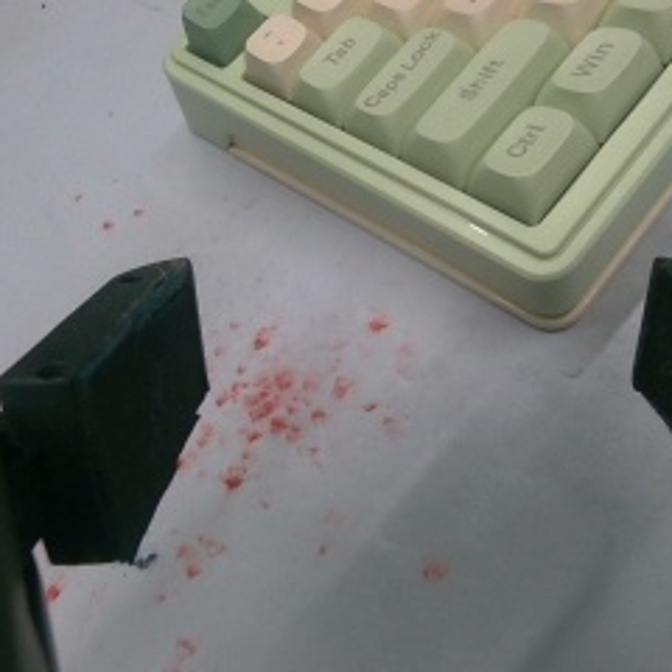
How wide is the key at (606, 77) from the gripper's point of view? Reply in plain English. For the key at (606, 77), the width is 2.0 centimetres.
